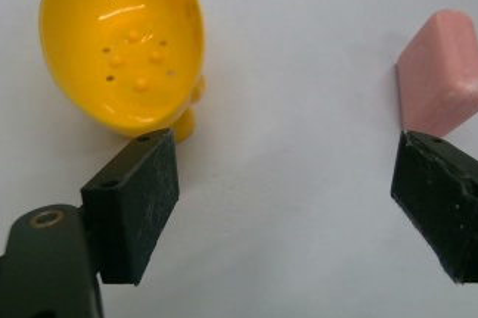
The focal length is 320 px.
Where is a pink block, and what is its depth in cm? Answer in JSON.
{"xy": [444, 87], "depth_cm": 18.4}
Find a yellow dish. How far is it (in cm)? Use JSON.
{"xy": [121, 27], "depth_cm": 17.2}
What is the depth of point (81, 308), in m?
0.049
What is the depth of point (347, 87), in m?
0.235
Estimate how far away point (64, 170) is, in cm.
16.8
